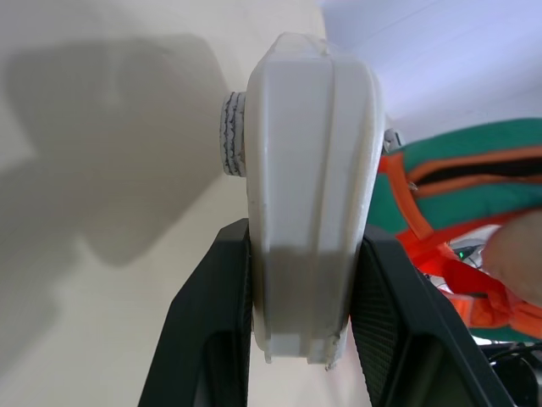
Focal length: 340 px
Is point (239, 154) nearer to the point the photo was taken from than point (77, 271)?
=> yes
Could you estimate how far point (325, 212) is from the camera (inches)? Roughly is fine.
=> 3
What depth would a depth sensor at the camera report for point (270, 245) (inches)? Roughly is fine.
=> 3
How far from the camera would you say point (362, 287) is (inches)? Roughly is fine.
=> 3
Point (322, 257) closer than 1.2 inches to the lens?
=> no
